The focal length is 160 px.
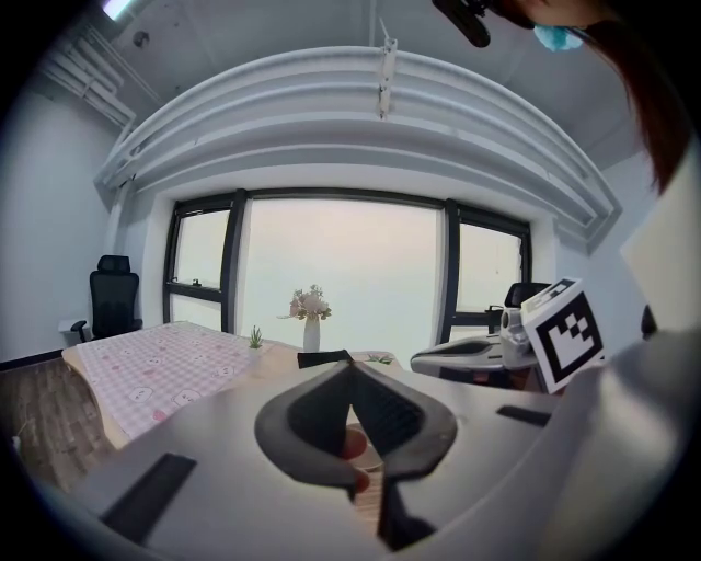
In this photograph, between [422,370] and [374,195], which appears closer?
[422,370]

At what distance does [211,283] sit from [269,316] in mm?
662

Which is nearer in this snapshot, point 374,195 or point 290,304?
point 290,304

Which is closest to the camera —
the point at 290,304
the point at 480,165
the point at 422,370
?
the point at 422,370

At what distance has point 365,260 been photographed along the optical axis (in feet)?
3.906

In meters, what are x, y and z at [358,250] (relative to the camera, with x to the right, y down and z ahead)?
(0.061, -0.218, 1.193)

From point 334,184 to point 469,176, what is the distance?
36.61 inches

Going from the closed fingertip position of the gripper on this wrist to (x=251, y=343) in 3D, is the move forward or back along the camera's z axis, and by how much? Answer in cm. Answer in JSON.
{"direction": "forward", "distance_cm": 52.7}

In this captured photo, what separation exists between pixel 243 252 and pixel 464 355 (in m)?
1.507

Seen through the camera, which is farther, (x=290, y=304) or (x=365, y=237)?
(x=365, y=237)

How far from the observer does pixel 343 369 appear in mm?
97

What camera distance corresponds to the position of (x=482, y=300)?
3.709 ft

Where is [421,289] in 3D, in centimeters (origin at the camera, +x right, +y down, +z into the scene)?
(52.9, 7.2, 117.8)

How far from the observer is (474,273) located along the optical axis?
113.0cm

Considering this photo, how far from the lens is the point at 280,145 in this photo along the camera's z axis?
862 millimetres

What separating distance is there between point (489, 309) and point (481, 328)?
0.575ft

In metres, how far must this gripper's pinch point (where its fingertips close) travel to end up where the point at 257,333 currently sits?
0.705

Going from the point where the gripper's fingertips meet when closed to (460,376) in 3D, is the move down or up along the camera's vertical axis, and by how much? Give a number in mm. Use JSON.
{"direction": "down", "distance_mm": 37}

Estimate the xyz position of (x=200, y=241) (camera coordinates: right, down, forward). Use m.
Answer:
(-1.412, -0.366, 1.232)

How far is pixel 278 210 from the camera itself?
4.006 feet

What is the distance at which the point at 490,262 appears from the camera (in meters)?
1.124

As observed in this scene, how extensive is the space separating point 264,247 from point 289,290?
0.414 meters

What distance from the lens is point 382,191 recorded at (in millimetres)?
1129

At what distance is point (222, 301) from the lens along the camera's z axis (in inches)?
44.62

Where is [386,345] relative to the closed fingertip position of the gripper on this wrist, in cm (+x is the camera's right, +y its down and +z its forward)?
(26.0, 43.8, 106.7)

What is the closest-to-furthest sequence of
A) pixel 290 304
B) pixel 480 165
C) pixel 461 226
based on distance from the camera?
pixel 290 304 < pixel 480 165 < pixel 461 226
